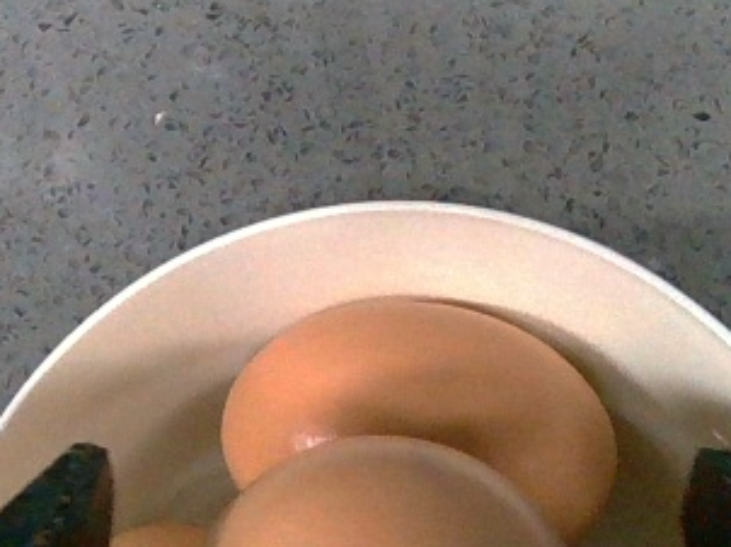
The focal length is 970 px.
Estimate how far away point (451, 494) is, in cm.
8.8
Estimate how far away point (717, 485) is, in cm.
9.3
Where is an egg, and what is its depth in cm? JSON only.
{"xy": [446, 373], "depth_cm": 12.9}
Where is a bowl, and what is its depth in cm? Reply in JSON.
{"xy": [136, 381], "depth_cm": 13.9}
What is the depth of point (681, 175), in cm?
18.4
